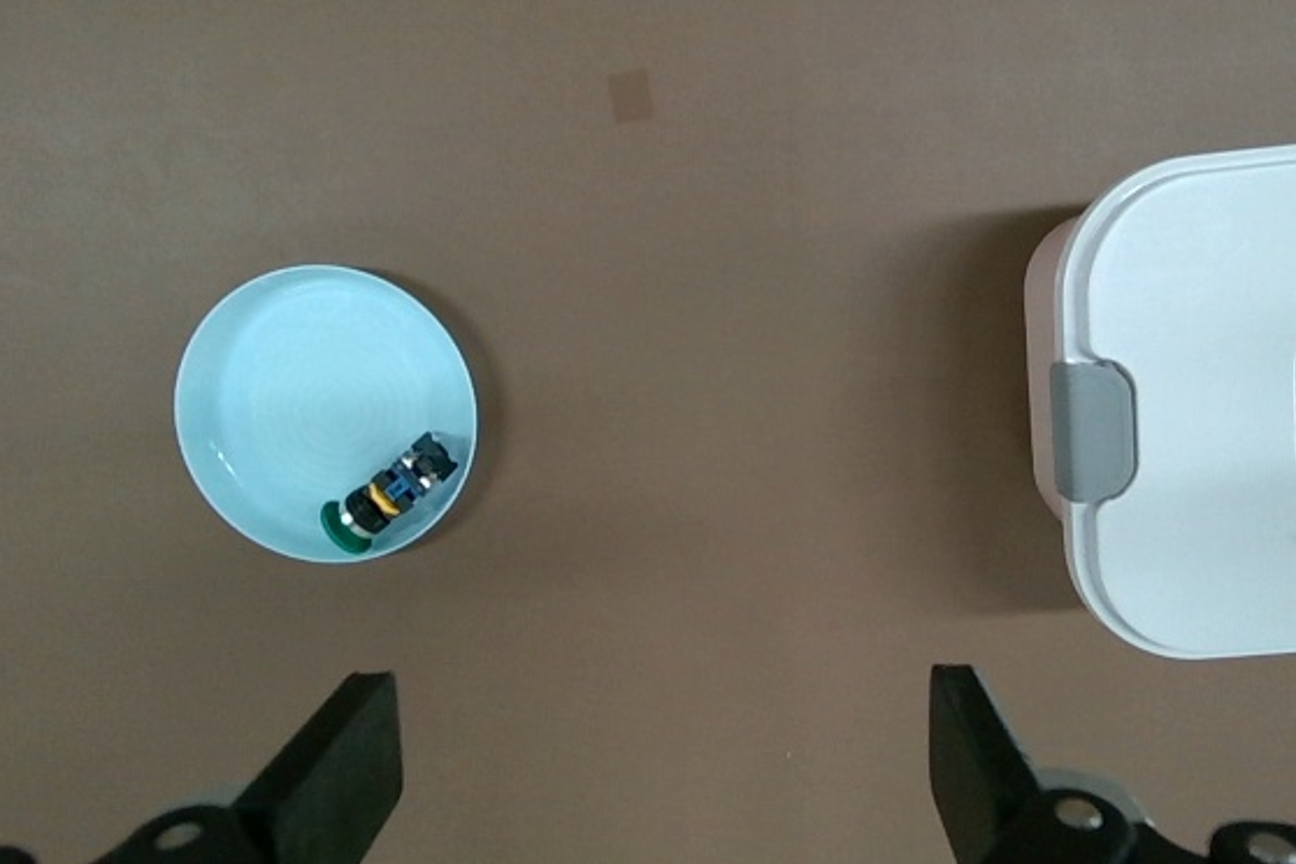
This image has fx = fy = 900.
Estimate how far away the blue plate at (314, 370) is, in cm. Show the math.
Real size ≈ 18.4 cm
Edges: (175, 413), (474, 413)
Size in pixels = 474 - 175 = 299 px
Depth = focal length × real size / size in pixels = 900 × 18.4 / 299 = 55.4 cm
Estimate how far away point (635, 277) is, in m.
0.553
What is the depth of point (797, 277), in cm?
55.3
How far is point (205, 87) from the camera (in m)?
0.539
